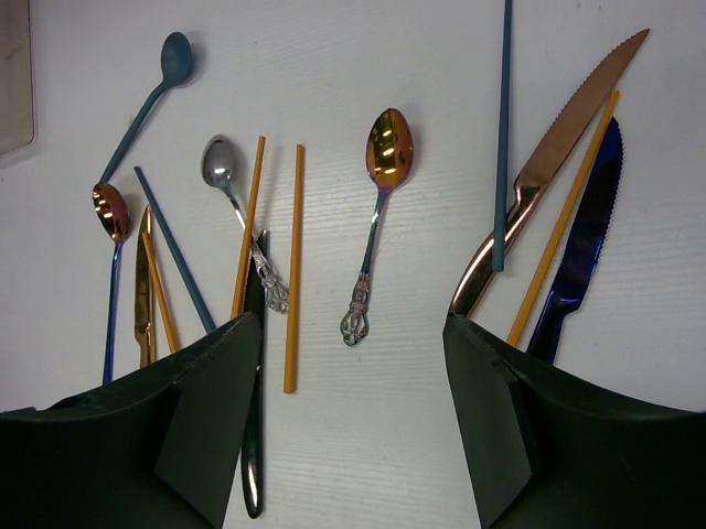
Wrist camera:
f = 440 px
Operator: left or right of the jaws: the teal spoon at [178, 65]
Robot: left
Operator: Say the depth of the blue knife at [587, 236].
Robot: 10.1 inches
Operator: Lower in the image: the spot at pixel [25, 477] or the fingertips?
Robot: the spot at pixel [25, 477]
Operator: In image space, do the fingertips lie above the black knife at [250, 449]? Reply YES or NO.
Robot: YES
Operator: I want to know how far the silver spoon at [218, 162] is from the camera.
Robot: 13.7 inches
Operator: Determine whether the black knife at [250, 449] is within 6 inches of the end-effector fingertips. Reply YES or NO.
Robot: NO
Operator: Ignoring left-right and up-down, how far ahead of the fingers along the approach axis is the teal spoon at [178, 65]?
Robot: 11.2 inches
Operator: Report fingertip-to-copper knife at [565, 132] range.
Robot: 8.0 inches
